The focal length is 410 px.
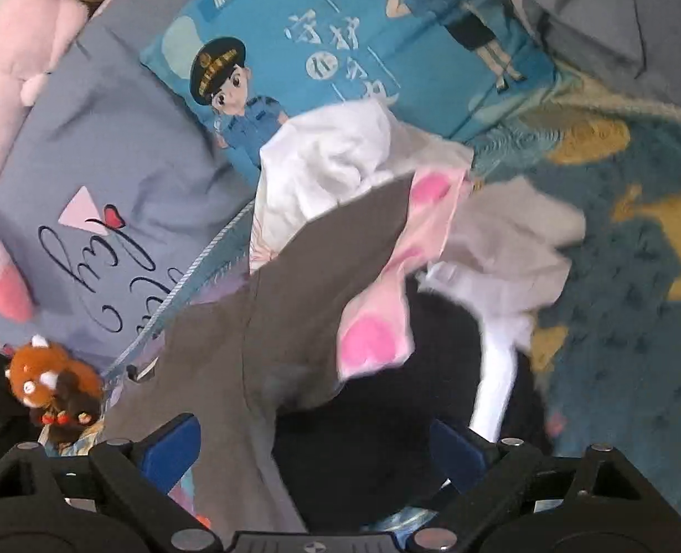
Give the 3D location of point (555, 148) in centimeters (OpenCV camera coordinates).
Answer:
(18.7, -11.6, 31.0)

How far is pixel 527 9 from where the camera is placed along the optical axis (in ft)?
1.08

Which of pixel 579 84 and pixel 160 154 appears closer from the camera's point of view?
pixel 579 84

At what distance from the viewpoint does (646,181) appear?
23.0 cm

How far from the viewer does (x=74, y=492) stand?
0.07 meters

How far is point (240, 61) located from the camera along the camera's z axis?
0.41 meters

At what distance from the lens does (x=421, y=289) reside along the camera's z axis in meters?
0.19

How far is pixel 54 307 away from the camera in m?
0.71

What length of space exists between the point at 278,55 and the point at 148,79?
233 millimetres

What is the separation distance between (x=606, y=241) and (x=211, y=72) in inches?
17.39

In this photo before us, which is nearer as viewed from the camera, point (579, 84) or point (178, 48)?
point (579, 84)

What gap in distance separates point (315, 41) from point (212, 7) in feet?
0.51

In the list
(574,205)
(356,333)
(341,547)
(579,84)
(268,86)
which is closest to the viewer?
(341,547)

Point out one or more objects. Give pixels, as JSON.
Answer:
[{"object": "grey shirt", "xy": [259, 325]}]

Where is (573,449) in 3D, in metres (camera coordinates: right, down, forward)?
(0.118, 0.083, 0.168)

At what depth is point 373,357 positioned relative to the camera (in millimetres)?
152

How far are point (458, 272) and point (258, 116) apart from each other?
315 mm

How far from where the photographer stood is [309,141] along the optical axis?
0.33 m
